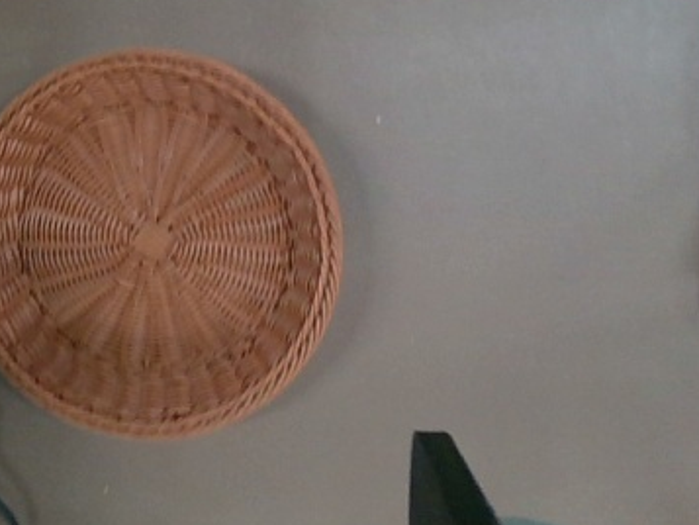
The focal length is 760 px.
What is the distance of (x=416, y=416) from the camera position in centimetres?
64.9

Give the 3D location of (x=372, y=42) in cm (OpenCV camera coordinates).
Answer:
(1.8, -17.3, 59.0)

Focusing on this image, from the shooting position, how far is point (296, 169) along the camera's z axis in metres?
0.56

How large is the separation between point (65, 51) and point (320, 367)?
12.91 inches

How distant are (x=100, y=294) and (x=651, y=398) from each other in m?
0.45

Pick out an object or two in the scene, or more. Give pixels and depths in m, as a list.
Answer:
- basket [145, 241]: 0.589 m

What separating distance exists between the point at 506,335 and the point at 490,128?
168 millimetres

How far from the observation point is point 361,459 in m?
0.65

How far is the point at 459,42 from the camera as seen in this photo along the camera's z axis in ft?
1.95

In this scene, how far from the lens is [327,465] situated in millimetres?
652

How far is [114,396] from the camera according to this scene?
23.26 inches

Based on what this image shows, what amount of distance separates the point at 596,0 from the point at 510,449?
365 mm

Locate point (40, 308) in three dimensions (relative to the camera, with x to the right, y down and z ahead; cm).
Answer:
(-25.0, 3.8, 59.2)

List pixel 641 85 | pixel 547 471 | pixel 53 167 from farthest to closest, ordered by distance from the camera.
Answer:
pixel 547 471, pixel 641 85, pixel 53 167

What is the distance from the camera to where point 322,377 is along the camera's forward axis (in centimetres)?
63.7

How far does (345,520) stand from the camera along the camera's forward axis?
0.66 m

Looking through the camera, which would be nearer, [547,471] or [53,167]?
[53,167]

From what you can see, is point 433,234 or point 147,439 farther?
point 433,234
